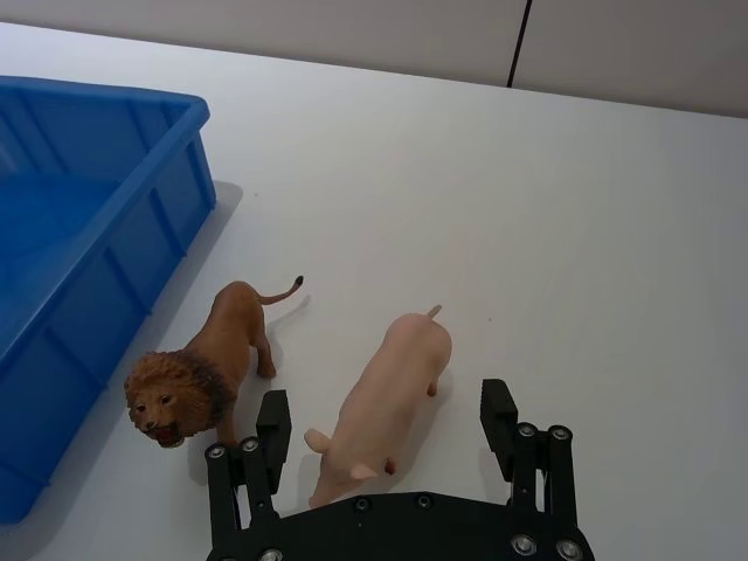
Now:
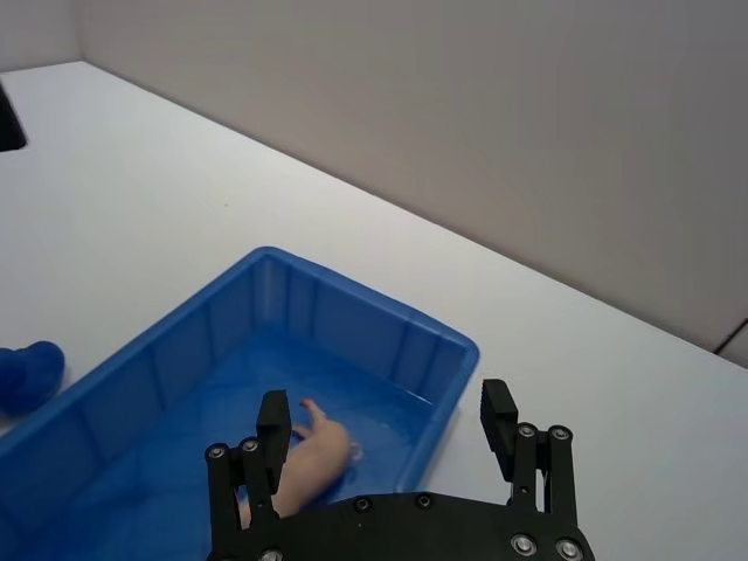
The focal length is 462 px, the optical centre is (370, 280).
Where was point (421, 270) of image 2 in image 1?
[196, 92]
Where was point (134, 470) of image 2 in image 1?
out of view
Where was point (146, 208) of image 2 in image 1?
out of view
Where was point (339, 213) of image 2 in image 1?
[100, 65]
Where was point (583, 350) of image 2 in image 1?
[370, 113]
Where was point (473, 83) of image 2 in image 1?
out of view
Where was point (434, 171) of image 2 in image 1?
out of view
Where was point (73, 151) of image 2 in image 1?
out of view
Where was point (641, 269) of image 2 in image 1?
[410, 21]
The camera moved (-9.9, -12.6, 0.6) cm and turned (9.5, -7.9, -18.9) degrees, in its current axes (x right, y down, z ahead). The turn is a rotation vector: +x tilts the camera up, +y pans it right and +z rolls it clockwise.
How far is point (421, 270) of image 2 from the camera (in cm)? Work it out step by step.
Match in image 1: (196, 92)
Lens distortion: small
With the camera's turn undone = (196, 92) rotated by (-9.5, 7.9, 18.9) degrees = (324, 148)
Disparity in y = 148 - 270 = -122 px
Pixels from centre = 148 - 280 = -132 px
Depth = (focal length · move down - pixels from centre · move ahead) / disparity = (462 · (-12.6) - (-132) · 0.6) / (-122) = (-5821.2 - (-79.2)) / (-122) = -5742 / (-122) = 47.1 cm
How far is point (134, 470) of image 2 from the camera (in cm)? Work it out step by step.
Match in image 1: out of view, so can't triangulate
Estimated depth ≈ 27.3 cm
